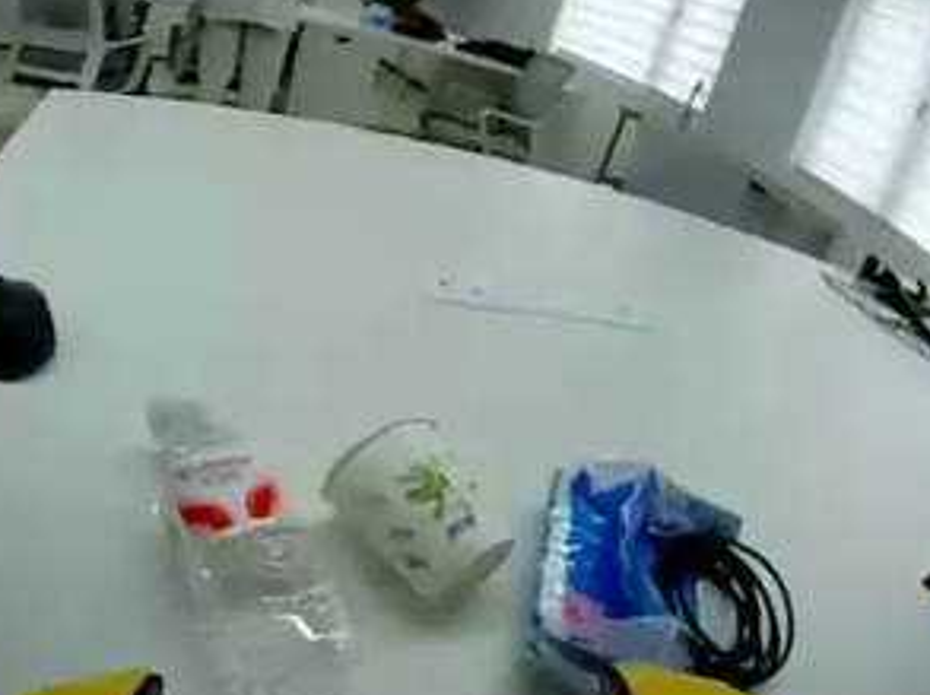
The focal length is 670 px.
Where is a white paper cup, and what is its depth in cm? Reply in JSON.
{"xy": [404, 490], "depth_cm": 31.7}
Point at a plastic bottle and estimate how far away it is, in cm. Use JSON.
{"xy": [271, 617], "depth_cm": 28.6}
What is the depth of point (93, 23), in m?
2.157
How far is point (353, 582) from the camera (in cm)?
33.2
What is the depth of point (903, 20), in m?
1.900
